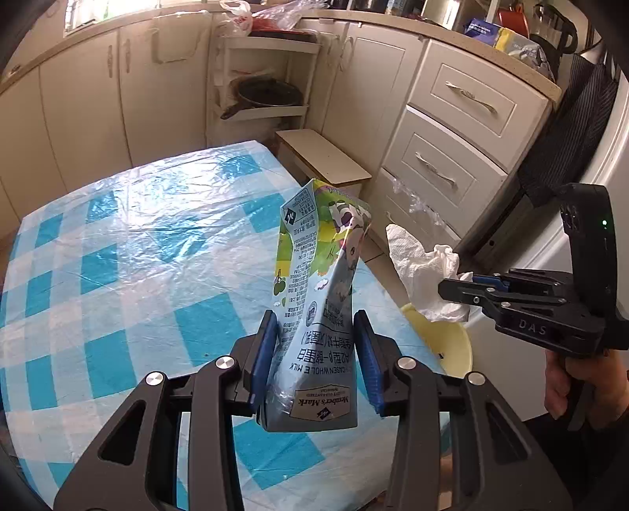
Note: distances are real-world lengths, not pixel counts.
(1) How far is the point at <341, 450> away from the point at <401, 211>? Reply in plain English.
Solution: I'd say 67.3 centimetres.
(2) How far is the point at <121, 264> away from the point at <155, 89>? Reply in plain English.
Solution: I'd say 87.7 centimetres.
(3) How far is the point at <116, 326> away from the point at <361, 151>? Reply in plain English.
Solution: I'd say 80.5 centimetres.
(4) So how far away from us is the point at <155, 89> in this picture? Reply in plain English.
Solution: I'd say 62.0 centimetres.
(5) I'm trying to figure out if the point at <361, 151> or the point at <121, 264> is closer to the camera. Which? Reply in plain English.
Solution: The point at <121, 264> is the nearer one.
